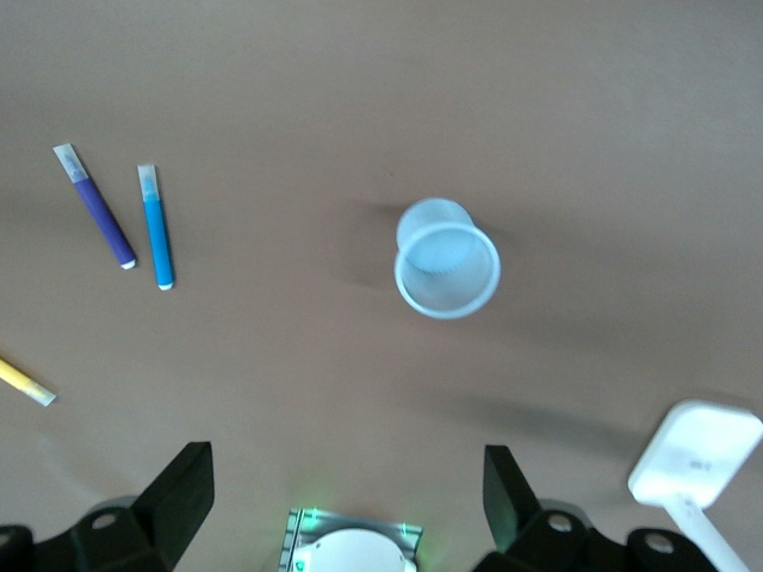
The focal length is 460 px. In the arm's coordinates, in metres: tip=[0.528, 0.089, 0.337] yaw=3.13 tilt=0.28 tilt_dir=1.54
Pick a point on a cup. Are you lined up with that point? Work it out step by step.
Cup: pixel (446, 262)
Spot straight below the gripper: (371, 217)
Offset right in the picture ≈ 0.080 m
Offset up in the picture ≈ -0.049 m
Picture right, in the arm's axes = (cos(yaw), sin(yaw)) = (cos(3.13), sin(3.13)) = (-1.000, 0.012)
Picture up, in the arm's axes = (-sin(yaw), cos(yaw)) = (-0.012, -1.000)
Move = offset right × picture right + offset up × picture up = 0.080 × (-1.000, 0.012) + (-0.049) × (-0.012, -1.000) = (-0.079, 0.050) m
Goal = tip + move = (0.528, 0.089) + (-0.079, 0.050) = (0.449, 0.139) m
Length of the move = √((-0.079)² + 0.050²) = 0.093 m
Lined up (within 0.02 m)? 0.093 ≥ 0.02, so no
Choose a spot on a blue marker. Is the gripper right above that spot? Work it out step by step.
Blue marker: pixel (86, 187)
Spot straight below the gripper: (371, 217)
Offset right in the picture ≈ -0.283 m
Offset up in the picture ≈ 0.036 m
Picture right, in the arm's axes = (cos(yaw), sin(yaw)) = (cos(3.13), sin(3.13)) = (-1.000, 0.012)
Picture up, in the arm's axes = (-sin(yaw), cos(yaw)) = (-0.012, -1.000)
Move = offset right × picture right + offset up × picture up = -0.283 × (-1.000, 0.012) + 0.036 × (-0.012, -1.000) = (0.283, -0.039) m
Goal = tip + move = (0.528, 0.089) + (0.283, -0.039) = (0.811, 0.050) m
Length of the move = √(0.283² + (-0.039)²) = 0.286 m
Lined up (within 0.02 m)? 0.286 ≥ 0.02, so no
